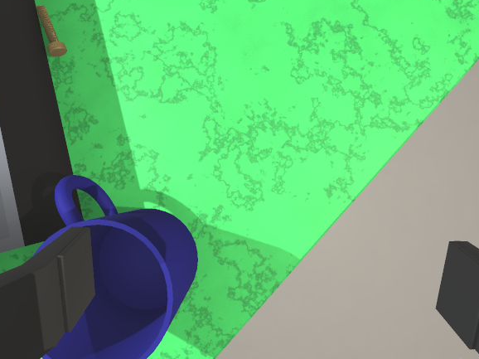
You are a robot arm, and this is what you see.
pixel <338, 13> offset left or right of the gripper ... right 3 inches
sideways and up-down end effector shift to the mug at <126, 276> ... left 4 inches; down 4 inches
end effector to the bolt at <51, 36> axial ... 9 inches
